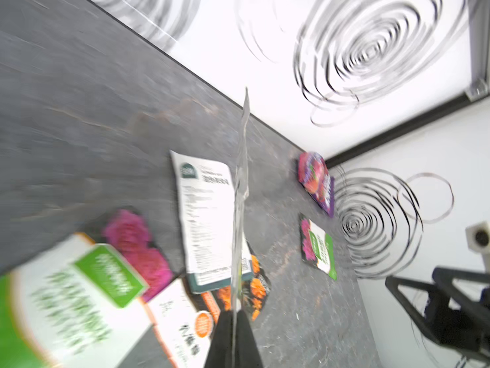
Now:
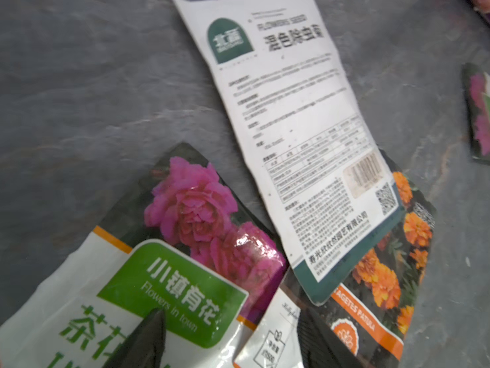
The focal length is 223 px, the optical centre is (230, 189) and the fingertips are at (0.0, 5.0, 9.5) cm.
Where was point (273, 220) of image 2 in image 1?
[185, 248]
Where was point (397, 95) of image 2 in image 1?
[263, 218]
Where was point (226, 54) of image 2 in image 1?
[186, 175]
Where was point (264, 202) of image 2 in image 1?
[182, 238]
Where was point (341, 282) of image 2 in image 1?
[210, 291]
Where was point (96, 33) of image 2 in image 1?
[137, 159]
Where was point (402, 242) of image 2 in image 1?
[249, 291]
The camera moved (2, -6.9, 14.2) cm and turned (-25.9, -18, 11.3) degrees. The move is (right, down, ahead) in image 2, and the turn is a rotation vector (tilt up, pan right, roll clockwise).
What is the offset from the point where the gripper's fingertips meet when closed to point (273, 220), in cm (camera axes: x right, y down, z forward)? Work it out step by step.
Same point in image 1: (185, 248)
Lens distortion: small, but non-square pixels can throw off triangulation
Depth by eye ≈ 12.6 cm
Right of the camera ≈ 2.4 cm
Down from the camera ≈ 1.6 cm
Offset = (right, down, depth) − fingertips = (2.4, 1.6, 12.6) − (0.0, 5.0, 9.5) = (2.4, -3.4, 3.1) cm
Between the fingers? no
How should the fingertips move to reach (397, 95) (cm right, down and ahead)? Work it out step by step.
Same point in image 1: (263, 218)
Lens distortion: small
With the camera's turn undone = (263, 218) rotated by (25.9, 18, -11.3) degrees = (341, 95)
Parallax in x = 341 − 397 = -56 px
Pixels from centre = 341 − 230 = 111 px
Depth = (focal length × move right − pixels from centre × move ahead) ÷ parallax = (223 × 2 − 111 × 14.2) ÷ (-56) = (446 − 1576.2) ÷ (-56) = -1130.2 ÷ (-56) = 20.2 cm
Right of the camera ≈ 15.2 cm
Down from the camera ≈ -8.0 cm
Offset = (right, down, depth) − fingertips = (15.2, -8.0, 20.2) − (0.0, 5.0, 9.5) = (15.2, -13.0, 10.7) cm
Between the fingers? no
